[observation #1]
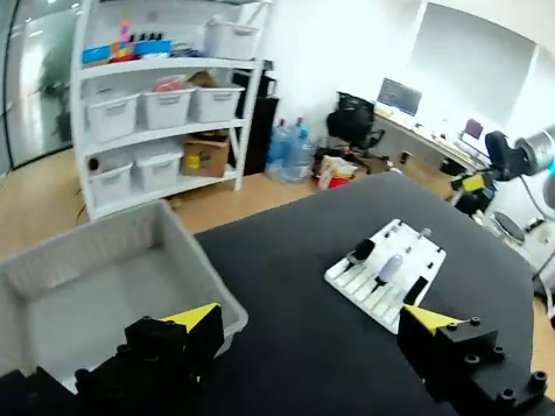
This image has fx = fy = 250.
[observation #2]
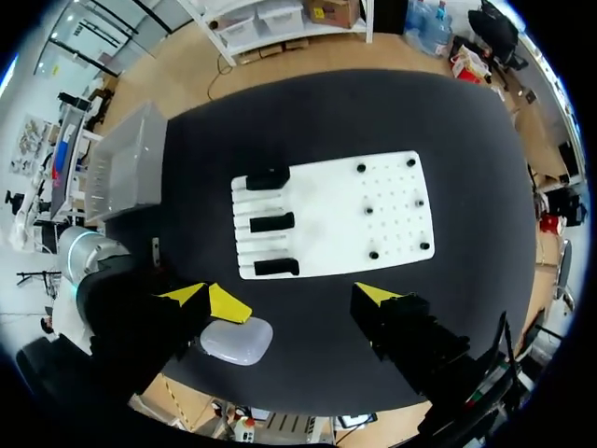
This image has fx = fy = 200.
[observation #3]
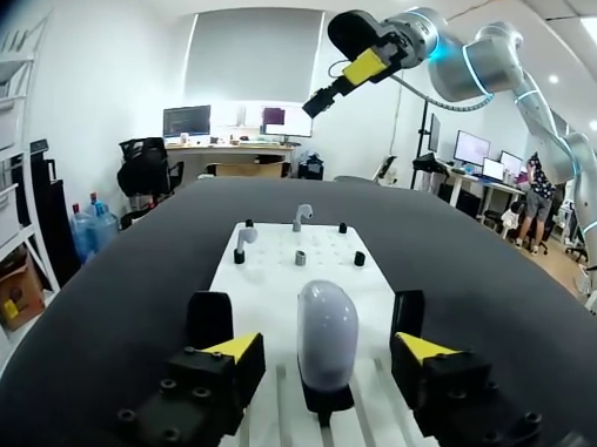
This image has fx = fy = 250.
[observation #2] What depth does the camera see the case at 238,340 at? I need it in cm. around 11.3 cm
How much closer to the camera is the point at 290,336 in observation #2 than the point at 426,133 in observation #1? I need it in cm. 189.1 cm
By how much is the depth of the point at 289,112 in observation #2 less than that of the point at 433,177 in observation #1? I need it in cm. 101.3 cm
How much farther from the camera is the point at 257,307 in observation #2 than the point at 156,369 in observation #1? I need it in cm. 23.3 cm
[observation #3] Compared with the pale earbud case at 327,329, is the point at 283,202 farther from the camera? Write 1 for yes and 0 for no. 1
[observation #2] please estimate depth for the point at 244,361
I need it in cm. around 10.6 cm
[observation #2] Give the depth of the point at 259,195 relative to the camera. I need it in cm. around 29.4 cm
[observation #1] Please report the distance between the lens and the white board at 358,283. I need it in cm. around 37.5 cm
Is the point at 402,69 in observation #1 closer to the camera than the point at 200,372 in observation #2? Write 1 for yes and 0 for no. 0
